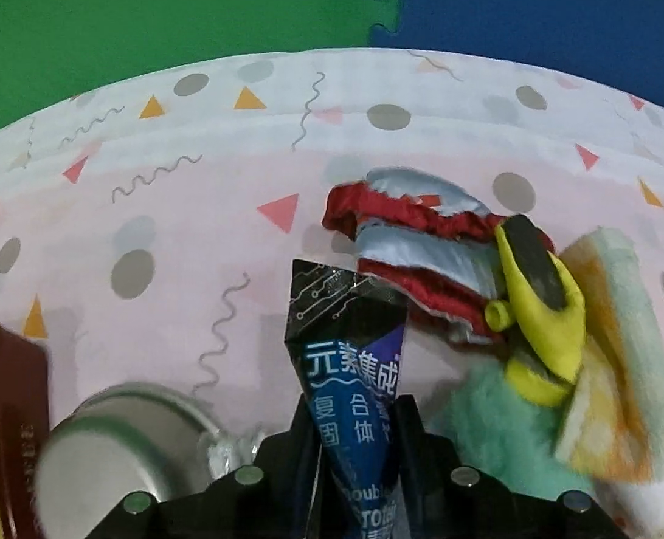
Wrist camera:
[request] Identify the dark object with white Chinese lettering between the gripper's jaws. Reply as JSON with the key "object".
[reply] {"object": "foil packet"}
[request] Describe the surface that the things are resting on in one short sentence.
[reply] They are on a pale cloth printed with triangles, dots and squiggly lines.
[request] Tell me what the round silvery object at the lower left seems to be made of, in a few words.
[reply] Shiny metal
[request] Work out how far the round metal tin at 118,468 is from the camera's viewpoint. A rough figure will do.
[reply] About 12 cm.
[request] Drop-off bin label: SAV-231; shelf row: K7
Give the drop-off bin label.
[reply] SAV-231
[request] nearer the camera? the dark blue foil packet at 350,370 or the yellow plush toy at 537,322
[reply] The dark blue foil packet.
